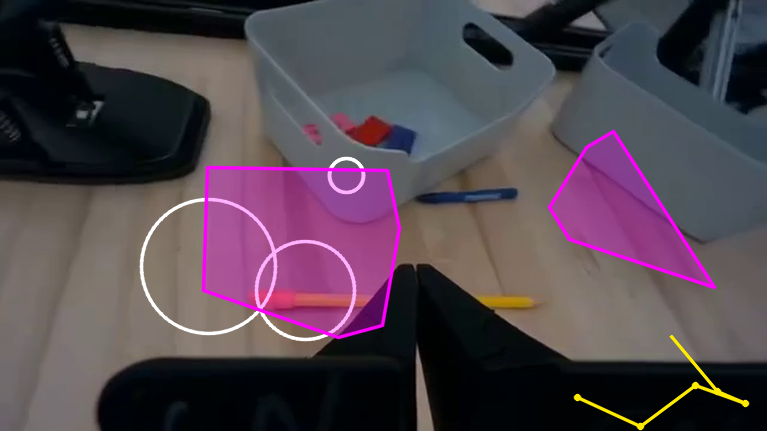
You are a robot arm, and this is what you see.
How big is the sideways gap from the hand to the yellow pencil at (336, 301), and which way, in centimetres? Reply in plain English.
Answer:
4.0 cm to the left or so.
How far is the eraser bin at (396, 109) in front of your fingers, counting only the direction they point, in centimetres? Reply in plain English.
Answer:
About 26.1 cm along the axis.
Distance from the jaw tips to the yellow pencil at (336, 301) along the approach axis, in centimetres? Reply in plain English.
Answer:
The yellow pencil at (336, 301) is 10.2 cm ahead.
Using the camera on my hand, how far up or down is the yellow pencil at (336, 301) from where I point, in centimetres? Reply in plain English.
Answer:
I'd say 6.8 cm down.
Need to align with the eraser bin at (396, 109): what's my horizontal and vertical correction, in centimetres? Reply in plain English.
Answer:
It needs 0.2 cm to the left and 2.9 cm up.
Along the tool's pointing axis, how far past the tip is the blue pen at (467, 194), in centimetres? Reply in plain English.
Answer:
19.4 cm or so.
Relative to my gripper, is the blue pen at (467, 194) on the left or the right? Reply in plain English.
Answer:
Should be right.
